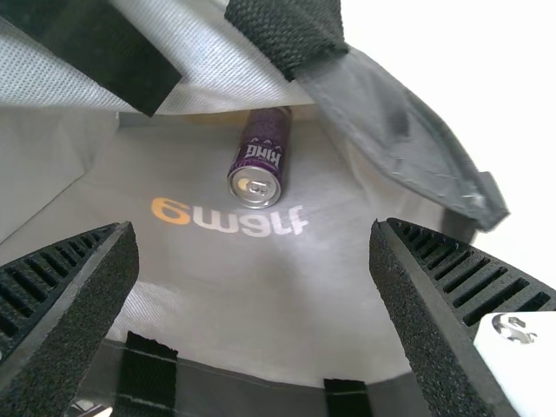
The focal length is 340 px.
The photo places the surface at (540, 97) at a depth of 10.6 in.
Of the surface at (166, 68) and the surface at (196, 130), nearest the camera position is the surface at (166, 68).
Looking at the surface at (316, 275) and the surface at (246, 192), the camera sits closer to the surface at (316, 275).
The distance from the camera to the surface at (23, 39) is 4.6 in.
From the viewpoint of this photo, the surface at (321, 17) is 4.2 in away.
